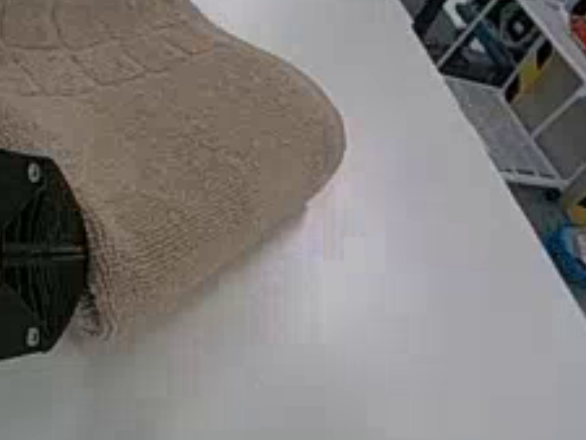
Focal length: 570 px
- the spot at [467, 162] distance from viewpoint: 43 centimetres
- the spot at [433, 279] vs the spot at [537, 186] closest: The spot at [433, 279]
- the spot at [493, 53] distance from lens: 257 centimetres
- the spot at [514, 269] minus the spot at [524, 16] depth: -210 centimetres
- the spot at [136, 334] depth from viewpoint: 23 centimetres
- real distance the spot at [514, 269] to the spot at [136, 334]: 25 centimetres
